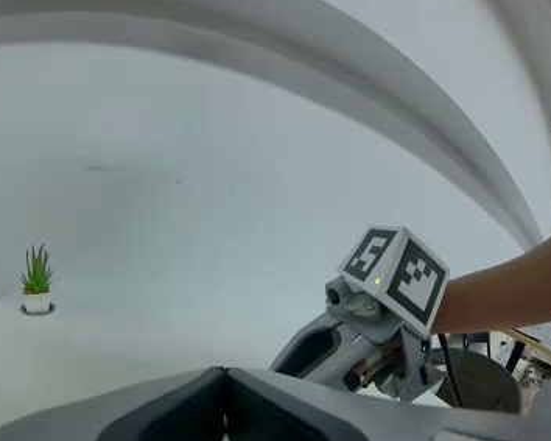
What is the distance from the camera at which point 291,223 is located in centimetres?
61.3

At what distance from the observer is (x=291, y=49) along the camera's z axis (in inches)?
23.52

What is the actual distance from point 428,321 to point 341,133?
60.1 cm

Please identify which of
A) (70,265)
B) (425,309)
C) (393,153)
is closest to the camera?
(425,309)

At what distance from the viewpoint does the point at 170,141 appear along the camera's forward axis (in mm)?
474

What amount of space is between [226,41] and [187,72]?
0.138m

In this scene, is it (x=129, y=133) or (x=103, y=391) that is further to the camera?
(x=129, y=133)

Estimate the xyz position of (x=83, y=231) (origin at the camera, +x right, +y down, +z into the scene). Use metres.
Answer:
(-0.404, 0.012, 0.396)

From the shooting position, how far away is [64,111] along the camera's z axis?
36.7 centimetres

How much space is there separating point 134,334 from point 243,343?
0.682 feet

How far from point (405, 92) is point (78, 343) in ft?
3.510

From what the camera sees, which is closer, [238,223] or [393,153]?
[238,223]

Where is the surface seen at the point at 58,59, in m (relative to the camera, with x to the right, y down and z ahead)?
(-0.460, -0.395, 0.348)

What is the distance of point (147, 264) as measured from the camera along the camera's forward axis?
46.0 cm

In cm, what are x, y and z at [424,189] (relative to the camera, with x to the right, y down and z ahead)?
(56.6, -12.8, 86.5)

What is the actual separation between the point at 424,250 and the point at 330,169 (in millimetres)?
497

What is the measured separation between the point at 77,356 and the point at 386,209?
874mm

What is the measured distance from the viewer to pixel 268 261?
59.0 cm

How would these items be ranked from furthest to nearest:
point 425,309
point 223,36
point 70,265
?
point 223,36 → point 70,265 → point 425,309

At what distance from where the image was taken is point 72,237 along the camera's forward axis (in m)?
0.384

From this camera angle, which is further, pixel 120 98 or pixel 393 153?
pixel 393 153

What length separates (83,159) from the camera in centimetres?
39.2

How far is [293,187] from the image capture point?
610 millimetres
